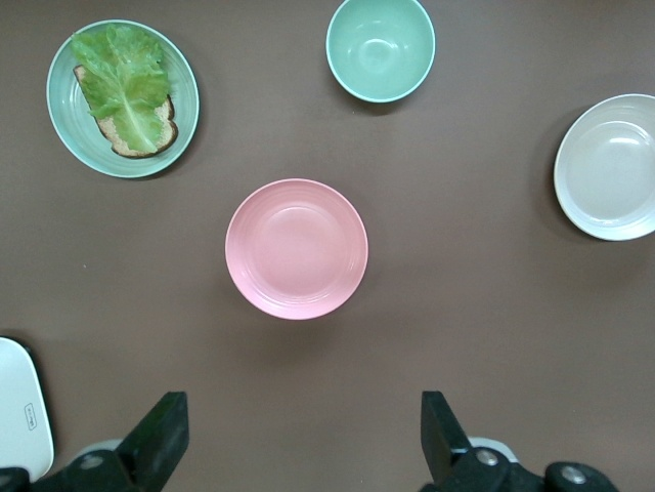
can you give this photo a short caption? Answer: a robot gripper hovers over a brown table set with pastel dishes and a slice of bread topped with lettuce.
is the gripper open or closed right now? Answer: it's open
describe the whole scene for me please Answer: several dishes are spread out on a plain brown surface, including a pink plate in the middle, a green bowl at the top and a white dish on the right. a green plate at the upper left holds a slice of bread with lettuce on it. two dark gripper fingers reach in from the bottom, and part of a white rounded object shows at the lower left.
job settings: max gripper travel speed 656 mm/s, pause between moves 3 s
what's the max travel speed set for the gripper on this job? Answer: the max gripper travel speed is set to 656 mm/s.
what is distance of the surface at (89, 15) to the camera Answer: 52.4 cm
